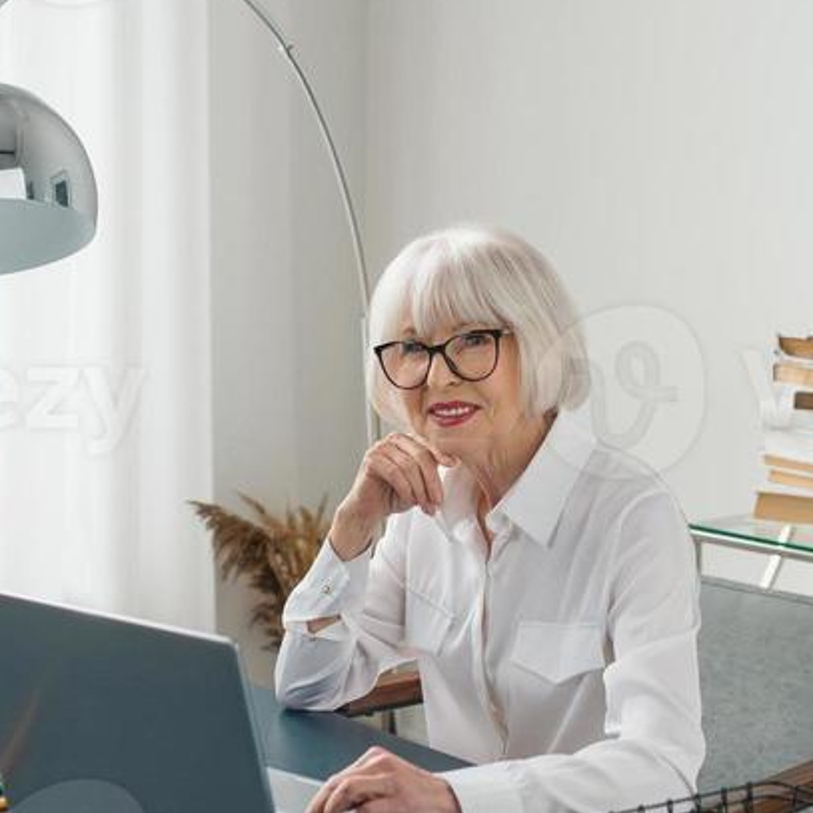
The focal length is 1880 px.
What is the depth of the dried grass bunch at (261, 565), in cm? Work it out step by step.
Endpoints: (263, 504), (263, 648)
Actual size ≈ 26.7 cm
Size in the image = 648 - 504 = 144 px
Distance from the camera = focal length * actual size / size in the image = 1880 * 26.7 / 144 = 348.6 cm
